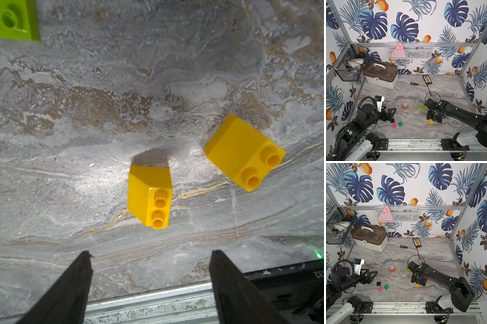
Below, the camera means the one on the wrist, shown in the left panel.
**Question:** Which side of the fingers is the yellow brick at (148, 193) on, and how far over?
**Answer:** 0.004 metres left

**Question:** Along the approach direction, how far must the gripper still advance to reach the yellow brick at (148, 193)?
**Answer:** Roughly 0.039 metres

